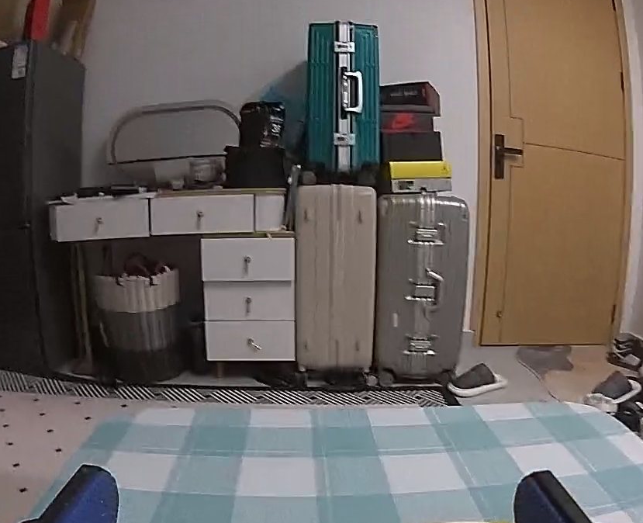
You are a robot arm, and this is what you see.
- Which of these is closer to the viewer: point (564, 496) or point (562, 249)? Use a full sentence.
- Between point (564, 496) and point (562, 249), the one that comes first in depth is point (564, 496).
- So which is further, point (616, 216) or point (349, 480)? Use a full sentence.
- Ranking point (616, 216) and point (349, 480) by depth, the farther comes out as point (616, 216).
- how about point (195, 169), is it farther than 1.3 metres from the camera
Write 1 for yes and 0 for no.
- 1
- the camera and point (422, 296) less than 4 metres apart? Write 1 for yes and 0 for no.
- 1
